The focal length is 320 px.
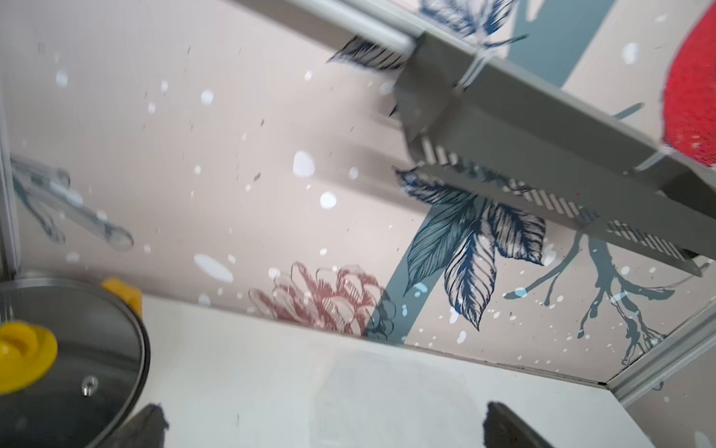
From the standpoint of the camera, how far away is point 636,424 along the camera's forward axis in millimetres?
791

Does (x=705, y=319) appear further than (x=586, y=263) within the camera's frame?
Yes

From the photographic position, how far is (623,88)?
1.522ft

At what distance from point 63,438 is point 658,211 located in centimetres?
51.3

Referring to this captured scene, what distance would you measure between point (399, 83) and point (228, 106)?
0.633 feet

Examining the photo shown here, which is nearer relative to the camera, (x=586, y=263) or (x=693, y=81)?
(x=693, y=81)

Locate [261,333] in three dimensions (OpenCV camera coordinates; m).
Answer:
(-0.148, 0.155, 0.476)

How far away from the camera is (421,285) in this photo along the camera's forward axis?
0.576 m

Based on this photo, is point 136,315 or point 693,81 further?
point 693,81

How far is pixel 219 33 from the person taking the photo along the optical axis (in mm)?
332

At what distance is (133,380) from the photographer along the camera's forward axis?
0.237 m

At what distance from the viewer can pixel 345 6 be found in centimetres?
30.7

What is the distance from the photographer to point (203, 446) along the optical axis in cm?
33.0

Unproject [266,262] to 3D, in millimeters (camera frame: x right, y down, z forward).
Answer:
(-142, 56, 487)

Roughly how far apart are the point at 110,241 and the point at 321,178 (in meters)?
0.304

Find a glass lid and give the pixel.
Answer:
(1, 403)

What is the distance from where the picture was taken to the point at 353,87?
1.281 feet

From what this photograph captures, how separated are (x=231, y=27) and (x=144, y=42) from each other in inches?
3.57
